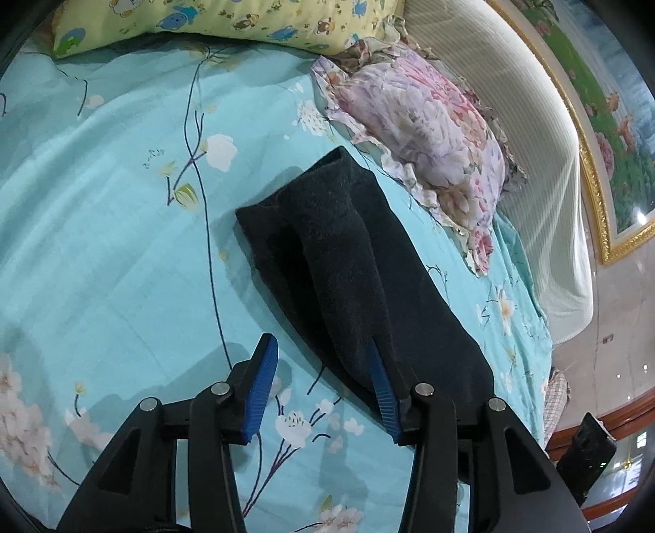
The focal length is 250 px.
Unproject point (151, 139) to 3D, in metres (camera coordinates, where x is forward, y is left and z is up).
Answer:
(0.115, 0.108, 0.086)

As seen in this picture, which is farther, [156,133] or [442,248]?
[442,248]

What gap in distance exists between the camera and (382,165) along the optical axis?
30.5cm

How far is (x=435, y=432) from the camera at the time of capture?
2.19 inches

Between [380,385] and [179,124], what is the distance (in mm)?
195

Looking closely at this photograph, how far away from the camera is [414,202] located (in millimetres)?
329

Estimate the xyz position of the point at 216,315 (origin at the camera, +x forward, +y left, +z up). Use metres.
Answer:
(0.127, 0.057, -0.021)

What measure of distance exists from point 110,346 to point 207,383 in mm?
54

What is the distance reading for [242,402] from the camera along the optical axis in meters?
0.07

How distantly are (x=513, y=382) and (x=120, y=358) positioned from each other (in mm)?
631

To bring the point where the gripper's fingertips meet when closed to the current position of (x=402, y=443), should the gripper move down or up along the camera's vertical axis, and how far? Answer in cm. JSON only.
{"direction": "down", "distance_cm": 1.8}

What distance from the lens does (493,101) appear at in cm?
31.9

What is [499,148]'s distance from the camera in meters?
0.36

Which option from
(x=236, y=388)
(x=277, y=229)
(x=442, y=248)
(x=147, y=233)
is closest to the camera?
(x=236, y=388)

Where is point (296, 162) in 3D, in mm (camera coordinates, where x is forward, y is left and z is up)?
(202, 22, 97)

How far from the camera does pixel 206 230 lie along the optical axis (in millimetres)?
135

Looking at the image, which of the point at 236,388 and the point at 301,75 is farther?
the point at 301,75

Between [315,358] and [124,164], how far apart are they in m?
0.17

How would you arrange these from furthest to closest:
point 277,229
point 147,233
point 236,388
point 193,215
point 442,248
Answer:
point 442,248
point 277,229
point 193,215
point 147,233
point 236,388

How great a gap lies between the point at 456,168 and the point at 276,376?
1.250ft

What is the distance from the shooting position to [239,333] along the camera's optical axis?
132 mm

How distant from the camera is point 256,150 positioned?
175mm

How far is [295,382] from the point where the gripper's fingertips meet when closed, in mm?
35

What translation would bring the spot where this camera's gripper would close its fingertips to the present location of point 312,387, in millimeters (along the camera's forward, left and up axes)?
(17, 6, -35)

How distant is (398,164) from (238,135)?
23.9 cm

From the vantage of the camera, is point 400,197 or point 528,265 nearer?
point 400,197

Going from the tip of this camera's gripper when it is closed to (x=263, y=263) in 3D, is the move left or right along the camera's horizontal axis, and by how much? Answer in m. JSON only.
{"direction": "left", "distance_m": 0.035}
